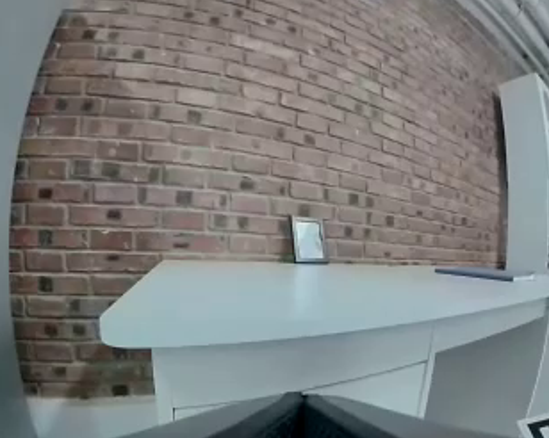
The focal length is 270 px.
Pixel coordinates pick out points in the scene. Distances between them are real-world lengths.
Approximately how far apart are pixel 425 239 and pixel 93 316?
1182mm

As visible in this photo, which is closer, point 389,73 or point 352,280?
point 352,280

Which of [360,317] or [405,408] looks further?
[405,408]

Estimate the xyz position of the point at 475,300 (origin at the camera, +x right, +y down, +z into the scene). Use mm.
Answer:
(215, 81, 233)

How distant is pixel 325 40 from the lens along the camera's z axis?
2.969 ft

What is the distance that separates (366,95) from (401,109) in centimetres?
18.8

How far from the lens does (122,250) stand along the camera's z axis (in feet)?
2.08

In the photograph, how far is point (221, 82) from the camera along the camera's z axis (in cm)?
76.0

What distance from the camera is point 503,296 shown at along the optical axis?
263 mm

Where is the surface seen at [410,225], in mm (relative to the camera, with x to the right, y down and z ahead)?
(539, 13, 990)

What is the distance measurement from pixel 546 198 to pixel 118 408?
198.7 cm

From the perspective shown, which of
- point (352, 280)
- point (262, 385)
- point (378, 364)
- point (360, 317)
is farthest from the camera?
point (352, 280)

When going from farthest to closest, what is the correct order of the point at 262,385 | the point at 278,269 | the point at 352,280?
the point at 278,269 → the point at 352,280 → the point at 262,385

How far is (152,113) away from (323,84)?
0.55m

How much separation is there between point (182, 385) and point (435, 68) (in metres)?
1.56

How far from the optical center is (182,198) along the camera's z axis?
699 millimetres

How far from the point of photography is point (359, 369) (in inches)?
9.44

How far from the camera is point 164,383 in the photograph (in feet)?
0.59

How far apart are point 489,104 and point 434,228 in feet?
3.36

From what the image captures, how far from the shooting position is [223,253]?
72.5cm

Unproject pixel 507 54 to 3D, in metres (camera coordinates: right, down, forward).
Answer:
(1.787, -1.415, 1.578)

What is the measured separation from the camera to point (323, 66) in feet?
2.93

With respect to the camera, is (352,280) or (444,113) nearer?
(352,280)
